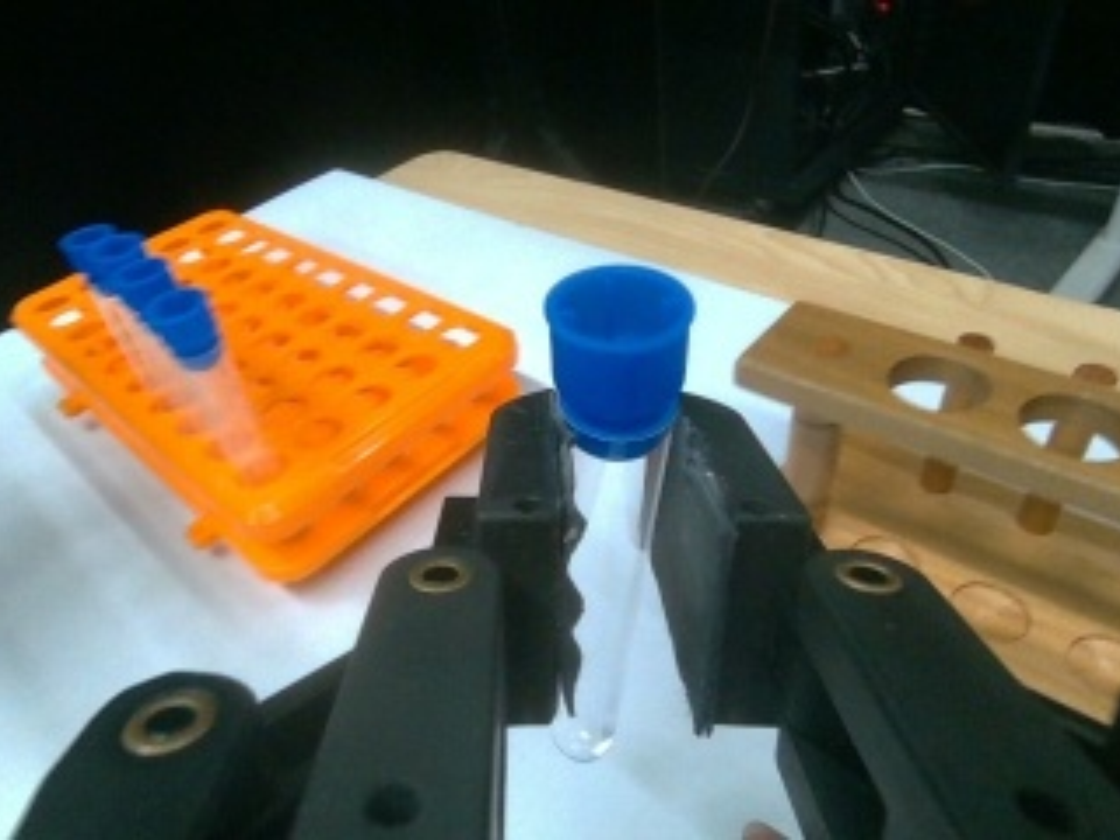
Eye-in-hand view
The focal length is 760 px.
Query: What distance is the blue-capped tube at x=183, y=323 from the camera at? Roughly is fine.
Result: The z-distance from the camera to the blue-capped tube at x=183, y=323 is 20 cm.
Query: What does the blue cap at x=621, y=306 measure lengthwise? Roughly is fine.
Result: The physical length of the blue cap at x=621, y=306 comes to roughly 2 cm.
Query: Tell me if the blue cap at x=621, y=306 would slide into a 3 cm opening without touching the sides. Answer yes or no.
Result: Yes.
